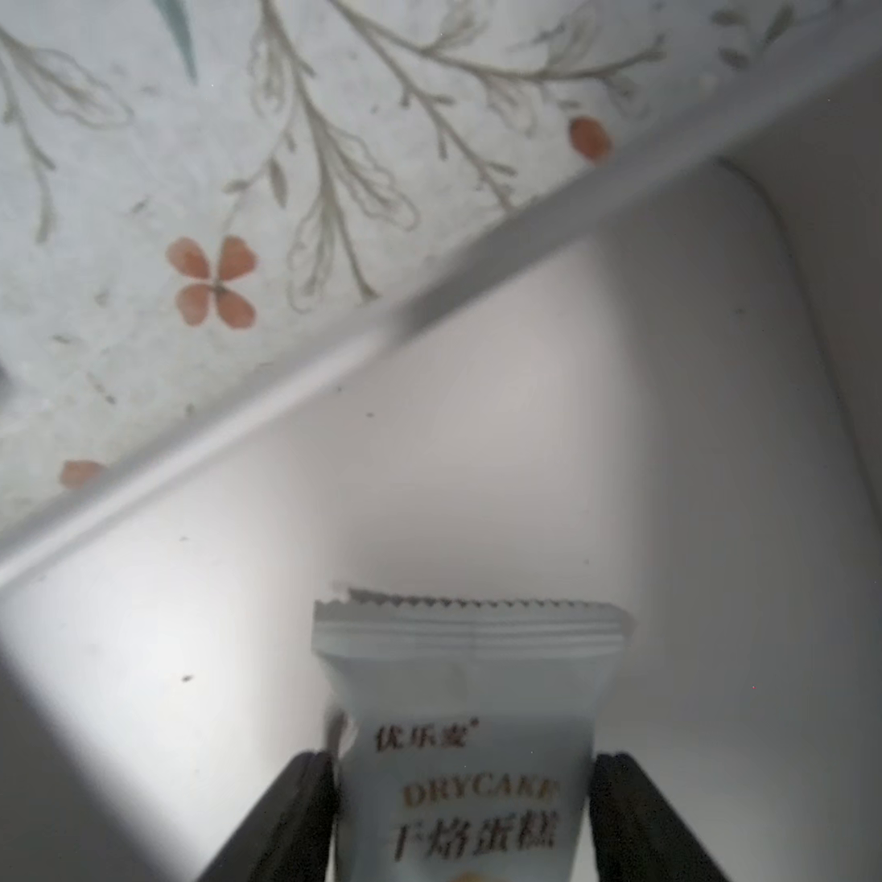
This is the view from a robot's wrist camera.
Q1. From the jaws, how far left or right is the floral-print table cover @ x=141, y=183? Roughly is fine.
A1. About 5cm left, I think.

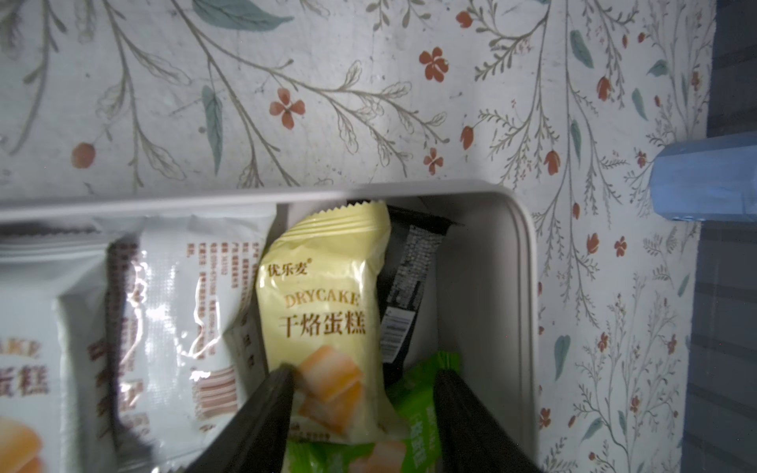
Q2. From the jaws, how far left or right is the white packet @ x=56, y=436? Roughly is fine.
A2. About 8cm left, I think.

